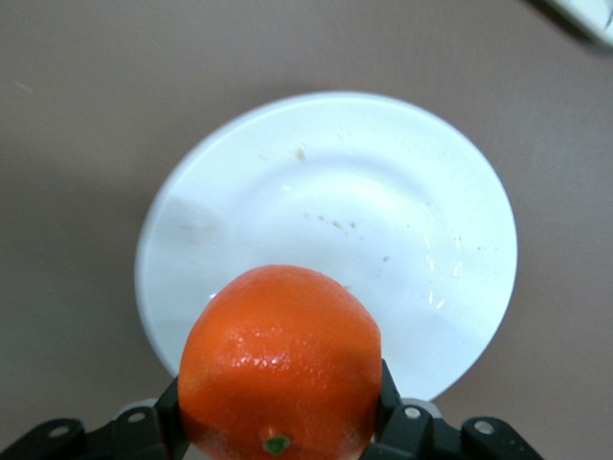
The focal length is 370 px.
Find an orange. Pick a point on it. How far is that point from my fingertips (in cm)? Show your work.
Where the fingertips would meet: pixel (286, 374), depth: about 16.4 cm
Orange: pixel (280, 371), depth: about 11.7 cm
Ahead = object depth - fingertip depth = 11.7 - 16.4 = -4.7 cm
Right of the fingertips: about 0.1 cm
Down from the fingertips: about -1.9 cm
Total distance = sqrt(ahead^2 + right^2 + down^2) = sqrt((-4.7)^2 + 0.1^2 + (-1.9)^2) = 5.1 cm
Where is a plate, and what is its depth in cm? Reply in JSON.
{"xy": [356, 187], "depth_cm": 21.6}
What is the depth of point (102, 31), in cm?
19.2
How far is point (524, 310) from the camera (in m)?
0.28
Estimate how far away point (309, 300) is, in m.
0.13
